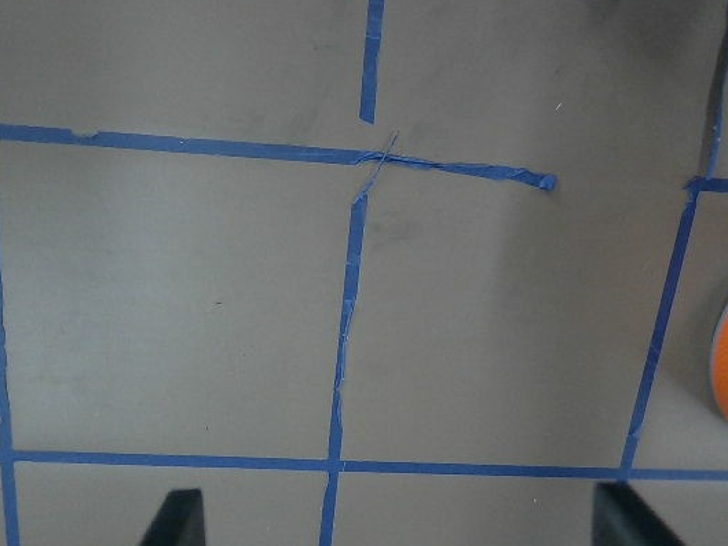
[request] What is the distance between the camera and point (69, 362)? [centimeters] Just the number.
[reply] 44.9
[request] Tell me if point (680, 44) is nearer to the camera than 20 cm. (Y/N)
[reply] N
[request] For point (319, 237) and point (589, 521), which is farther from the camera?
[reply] point (589, 521)
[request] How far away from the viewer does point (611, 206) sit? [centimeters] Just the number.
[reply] 45.4
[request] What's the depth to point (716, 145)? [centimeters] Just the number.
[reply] 44.7
